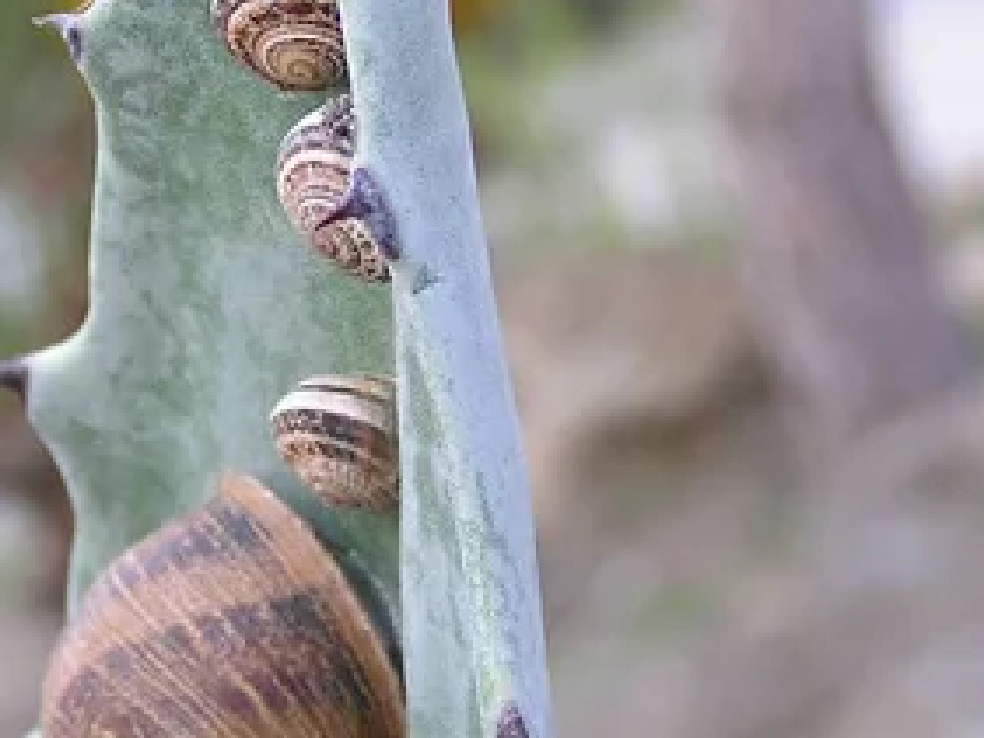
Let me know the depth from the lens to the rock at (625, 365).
The rock at (625, 365) is at a depth of 4.11 m.
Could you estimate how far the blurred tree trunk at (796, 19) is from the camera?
The blurred tree trunk at (796, 19) lies at roughly 3.71 m from the camera.
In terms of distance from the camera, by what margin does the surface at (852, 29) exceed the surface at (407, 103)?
Compared with the surface at (407, 103), the surface at (852, 29) is farther from the lens by 2.27 m.
